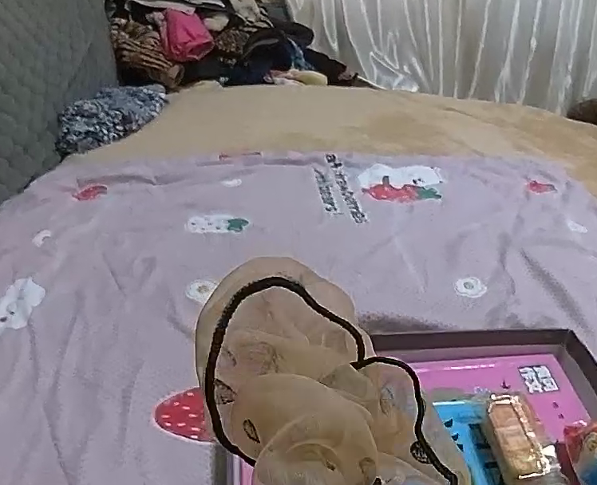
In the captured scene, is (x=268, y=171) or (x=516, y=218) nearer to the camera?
(x=516, y=218)

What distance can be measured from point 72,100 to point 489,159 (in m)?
1.00

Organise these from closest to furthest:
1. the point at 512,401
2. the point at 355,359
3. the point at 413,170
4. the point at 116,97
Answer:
the point at 355,359
the point at 512,401
the point at 413,170
the point at 116,97

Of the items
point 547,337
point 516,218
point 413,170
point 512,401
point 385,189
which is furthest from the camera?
point 413,170

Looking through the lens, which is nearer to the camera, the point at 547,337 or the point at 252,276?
the point at 252,276

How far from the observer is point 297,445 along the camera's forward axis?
0.09 meters

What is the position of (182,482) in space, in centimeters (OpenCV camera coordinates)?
(-8.3, 16.1, 30.4)

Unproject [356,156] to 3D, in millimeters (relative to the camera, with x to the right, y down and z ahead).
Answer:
(98, -153, 856)

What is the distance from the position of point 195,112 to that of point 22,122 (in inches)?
18.73

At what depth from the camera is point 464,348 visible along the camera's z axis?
1.335 feet

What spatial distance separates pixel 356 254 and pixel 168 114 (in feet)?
2.98

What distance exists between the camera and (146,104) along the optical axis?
1.25 m

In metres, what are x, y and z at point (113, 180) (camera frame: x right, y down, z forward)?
(-0.300, -0.113, 0.769)

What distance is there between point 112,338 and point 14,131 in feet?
2.30

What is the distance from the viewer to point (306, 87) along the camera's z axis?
60.43 inches

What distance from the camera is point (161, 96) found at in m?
1.32

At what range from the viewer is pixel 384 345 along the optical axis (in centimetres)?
40.3

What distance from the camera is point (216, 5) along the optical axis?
170.8 cm

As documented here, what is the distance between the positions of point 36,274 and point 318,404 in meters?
0.54

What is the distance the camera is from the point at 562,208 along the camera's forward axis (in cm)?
71.2

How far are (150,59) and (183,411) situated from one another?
56.47 inches

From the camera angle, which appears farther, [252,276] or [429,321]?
[429,321]

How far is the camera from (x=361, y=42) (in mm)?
2298
